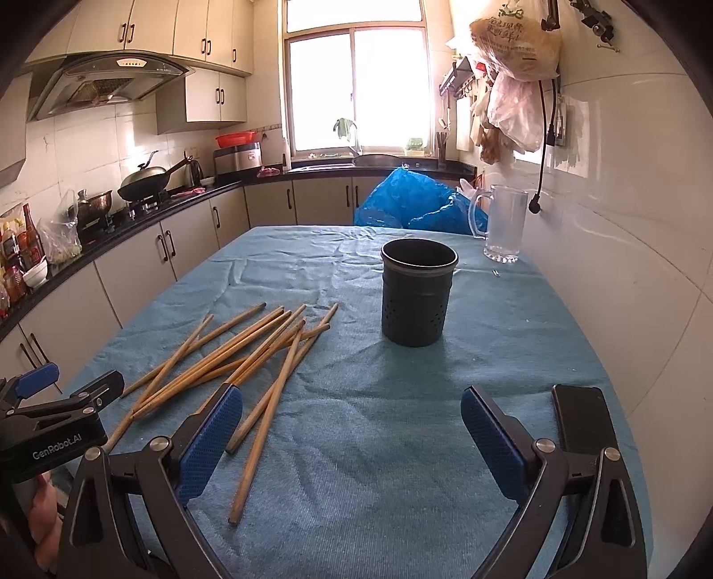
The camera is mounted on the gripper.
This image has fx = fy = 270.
Between the blue cloth at (374, 481) and the blue plastic bag at (407, 200), how far is it?
Answer: approximately 853 millimetres
Estimate the physical length of the dark cup from the picture.
Answer: approximately 123 millimetres
How much is the width of the dark cup?
Answer: approximately 69 millimetres
Estimate how far from the lens the dark cup is.
Answer: approximately 243 millimetres
Is the blue plastic bag or is the blue cloth at (374, 481) the farther one from the camera?
Answer: the blue plastic bag
